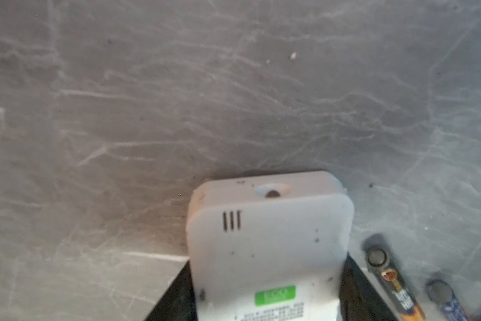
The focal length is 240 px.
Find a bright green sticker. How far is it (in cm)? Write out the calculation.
Location: (282, 294)
Edges: (255, 300), (295, 291)
Apparent size = √((295 − 255)² + (300 − 291)²) = 41 px
True size ≈ 1.5 cm
Distance = focal length × true size ÷ apparent size = 240 × 1.5 ÷ 41 = 8.8 cm
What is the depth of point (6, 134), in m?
0.083
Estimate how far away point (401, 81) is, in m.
0.079
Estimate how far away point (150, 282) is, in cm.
11.0
